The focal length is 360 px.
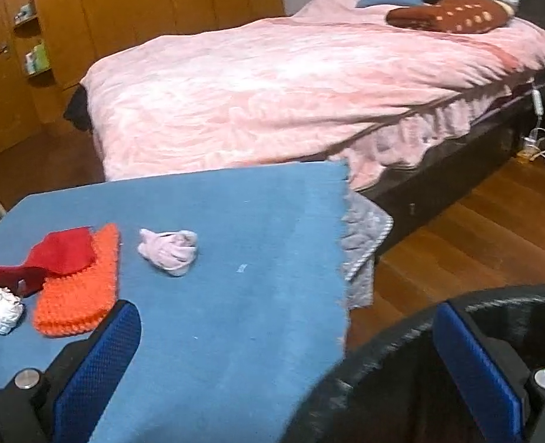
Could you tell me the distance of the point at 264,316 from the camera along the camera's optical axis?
0.966 feet

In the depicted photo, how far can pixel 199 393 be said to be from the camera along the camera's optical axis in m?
0.243

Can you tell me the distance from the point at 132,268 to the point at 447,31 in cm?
140.5

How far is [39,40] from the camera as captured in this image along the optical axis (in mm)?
2367

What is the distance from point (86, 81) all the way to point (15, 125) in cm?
206.9

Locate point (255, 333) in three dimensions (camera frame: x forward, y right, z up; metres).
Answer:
(0.282, -0.014, -0.090)

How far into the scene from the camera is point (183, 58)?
50.45 inches

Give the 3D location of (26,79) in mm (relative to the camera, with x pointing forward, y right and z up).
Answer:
(2520, -2241, 1244)

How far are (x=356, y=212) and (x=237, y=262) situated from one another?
23.4 cm

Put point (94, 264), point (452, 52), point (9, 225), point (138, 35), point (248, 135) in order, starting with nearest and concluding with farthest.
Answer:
point (94, 264) → point (9, 225) → point (248, 135) → point (452, 52) → point (138, 35)

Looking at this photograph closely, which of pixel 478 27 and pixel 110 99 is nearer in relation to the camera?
pixel 110 99

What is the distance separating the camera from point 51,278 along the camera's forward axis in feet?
1.119

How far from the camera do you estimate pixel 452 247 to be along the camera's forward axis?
0.984 metres

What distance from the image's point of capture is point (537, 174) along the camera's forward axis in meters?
1.177

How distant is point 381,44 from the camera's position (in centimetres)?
102.0

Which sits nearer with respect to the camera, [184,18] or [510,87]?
[510,87]

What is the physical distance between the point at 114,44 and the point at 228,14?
1115mm

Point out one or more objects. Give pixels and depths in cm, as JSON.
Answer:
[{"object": "bin", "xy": [414, 407], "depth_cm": 24.3}]
